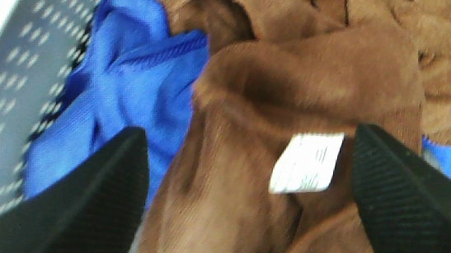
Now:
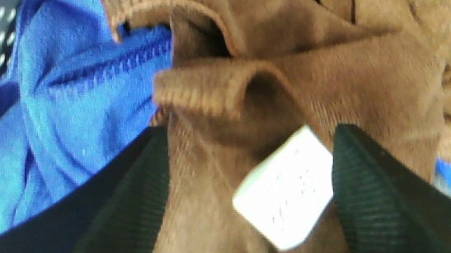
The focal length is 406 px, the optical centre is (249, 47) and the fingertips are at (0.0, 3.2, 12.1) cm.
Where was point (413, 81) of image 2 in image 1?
[394, 57]
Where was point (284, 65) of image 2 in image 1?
[295, 46]
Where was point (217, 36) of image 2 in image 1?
[241, 31]
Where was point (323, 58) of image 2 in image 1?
[325, 41]
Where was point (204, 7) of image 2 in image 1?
out of view
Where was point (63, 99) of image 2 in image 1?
[130, 74]
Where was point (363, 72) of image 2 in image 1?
[355, 50]
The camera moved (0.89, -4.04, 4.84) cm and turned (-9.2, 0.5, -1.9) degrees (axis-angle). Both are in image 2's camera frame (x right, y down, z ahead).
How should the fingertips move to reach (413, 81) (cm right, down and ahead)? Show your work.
In image 1: (394, 57)
Lens distortion: small
Corrected for the turn = (394, 57) rotated by (9.2, -0.5, 1.9) degrees = (392, -4)
Parallax in y = -4 − 81 = -85 px
Pixels from centre = -4 − 47 = -51 px
Depth = (focal length × move down − pixels from centre × move ahead) ÷ parallax = (406 × (-4.04) − (-51) × 4.84) ÷ (-85) = (-1640.24 − (-246.84)) ÷ (-85) = -1393.4 ÷ (-85) = 16.4 cm
Right of the camera = (x − centre x) × depth ÷ focal length = (413 − 249) × 16.4 ÷ 406 = 6.6 cm
Down from the camera = (y − centre y) × depth ÷ focal length = (81 − 47) × 16.4 ÷ 406 = 1.4 cm
From the fingertips = (right, down, depth) − fingertips = (6.6, 1.4, 16.4) − (0.0, 3.2, 12.1) = (6.6, -1.8, 4.3) cm
Would closing now pinch that exact spot? no
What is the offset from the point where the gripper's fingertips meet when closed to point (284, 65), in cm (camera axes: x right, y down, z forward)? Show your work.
In image 1: (295, 46)
Lens distortion: small
Corrected for the turn = (295, 46) rotated by (9.2, -0.5, 1.9) degrees = (293, -18)
Parallax in y = -18 − 65 = -83 px
Pixels from centre = -18 − 47 = -65 px
Depth = (focal length × move down − pixels from centre × move ahead) ÷ parallax = (406 × (-4.04) − (-65) × 4.84) ÷ (-83) = (-1640.24 − (-314.6)) ÷ (-83) = -1325.64 ÷ (-83) = 16.0 cm
Right of the camera = (x − centre x) × depth ÷ focal length = (284 − 249) × 16.0 ÷ 406 = 1.4 cm
Down from the camera = (y − centre y) × depth ÷ focal length = (65 − 47) × 16.0 ÷ 406 = 0.7 cm
From the fingertips = (right, down, depth) − fingertips = (1.4, 0.7, 16.0) − (0.0, 3.2, 12.1) = (1.4, -2.5, 3.9) cm
Would closing now pinch that exact spot? no
